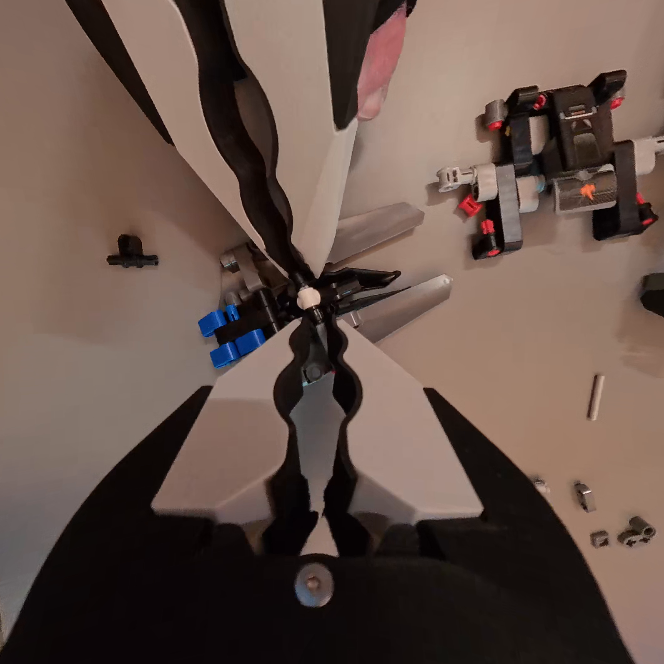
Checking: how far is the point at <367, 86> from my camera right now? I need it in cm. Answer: I'd say 12.2 cm.
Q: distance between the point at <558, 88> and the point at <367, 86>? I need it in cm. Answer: It comes to 8.9 cm.
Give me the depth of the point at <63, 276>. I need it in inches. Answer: About 6.6 in.
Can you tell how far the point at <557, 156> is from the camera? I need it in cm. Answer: The camera is 14.7 cm from the point at <557, 156>.
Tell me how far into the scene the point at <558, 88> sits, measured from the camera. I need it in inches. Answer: About 6.0 in.
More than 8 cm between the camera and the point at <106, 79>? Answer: yes
